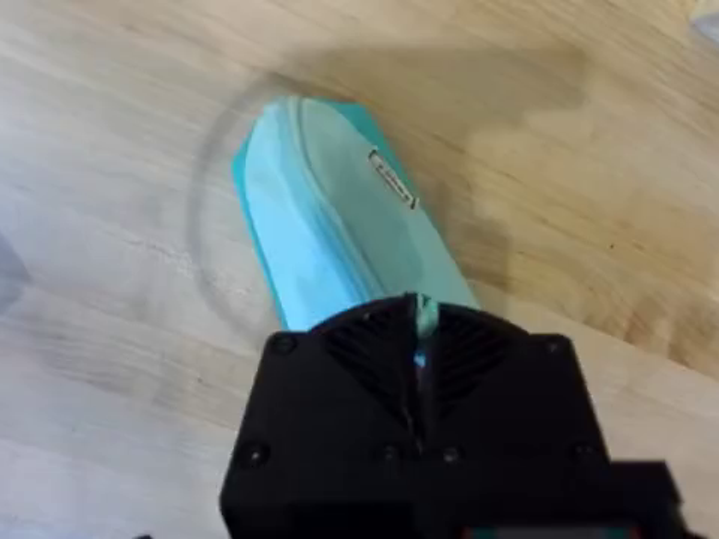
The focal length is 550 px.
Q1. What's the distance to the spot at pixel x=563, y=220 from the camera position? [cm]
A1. Around 31.0 cm.

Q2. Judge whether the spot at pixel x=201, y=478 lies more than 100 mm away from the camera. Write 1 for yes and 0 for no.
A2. 1

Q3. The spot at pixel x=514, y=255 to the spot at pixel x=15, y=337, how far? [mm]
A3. Around 275 mm.

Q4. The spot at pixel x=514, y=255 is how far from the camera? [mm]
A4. Around 313 mm.

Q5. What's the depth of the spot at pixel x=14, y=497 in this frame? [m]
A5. Around 0.333 m.

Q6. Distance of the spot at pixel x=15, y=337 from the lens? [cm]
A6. Around 31.0 cm.

